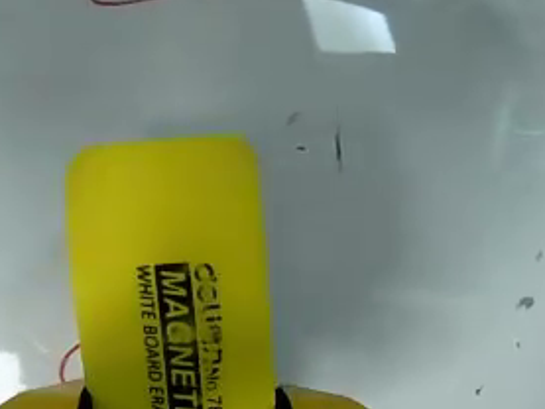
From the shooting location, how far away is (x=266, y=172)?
0.527ft

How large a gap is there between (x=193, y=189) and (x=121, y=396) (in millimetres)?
54

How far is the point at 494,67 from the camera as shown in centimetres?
21.2

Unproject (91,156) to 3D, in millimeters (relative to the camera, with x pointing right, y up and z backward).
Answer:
(-44, 12, -94)

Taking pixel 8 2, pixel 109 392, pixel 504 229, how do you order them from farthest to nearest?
1. pixel 504 229
2. pixel 8 2
3. pixel 109 392

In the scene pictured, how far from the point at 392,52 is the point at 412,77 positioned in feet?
0.05

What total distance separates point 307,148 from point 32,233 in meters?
0.11

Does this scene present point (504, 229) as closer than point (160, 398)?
No

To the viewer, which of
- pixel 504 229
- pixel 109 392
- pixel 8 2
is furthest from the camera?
pixel 504 229

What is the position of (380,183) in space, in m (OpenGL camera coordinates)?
(0.047, 0.009, -0.176)

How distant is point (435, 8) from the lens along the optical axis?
0.20 metres

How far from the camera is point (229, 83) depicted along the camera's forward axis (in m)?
0.16

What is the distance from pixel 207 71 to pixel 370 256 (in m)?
0.10

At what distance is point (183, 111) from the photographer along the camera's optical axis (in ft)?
0.50

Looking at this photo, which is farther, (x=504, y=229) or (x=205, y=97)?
(x=504, y=229)

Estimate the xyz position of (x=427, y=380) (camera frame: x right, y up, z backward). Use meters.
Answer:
(0.077, -0.080, -0.174)

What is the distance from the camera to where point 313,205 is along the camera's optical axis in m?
0.17

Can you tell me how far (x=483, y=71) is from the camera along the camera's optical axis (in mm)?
208

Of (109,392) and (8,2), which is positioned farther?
(8,2)

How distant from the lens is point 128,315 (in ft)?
0.30

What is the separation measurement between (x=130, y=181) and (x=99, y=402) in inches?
2.16

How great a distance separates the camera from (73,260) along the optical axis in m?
0.09

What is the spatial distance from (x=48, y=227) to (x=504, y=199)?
0.22 metres
